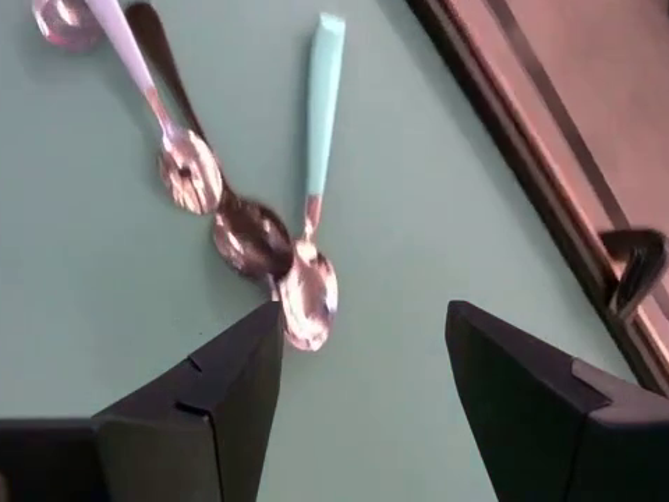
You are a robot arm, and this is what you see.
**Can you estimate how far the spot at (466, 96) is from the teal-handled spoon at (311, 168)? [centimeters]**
12.9 cm

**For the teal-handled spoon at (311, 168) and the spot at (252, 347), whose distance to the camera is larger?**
the teal-handled spoon at (311, 168)

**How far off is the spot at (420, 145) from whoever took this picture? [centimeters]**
29.9 cm

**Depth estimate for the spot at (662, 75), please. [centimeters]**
174.4 cm

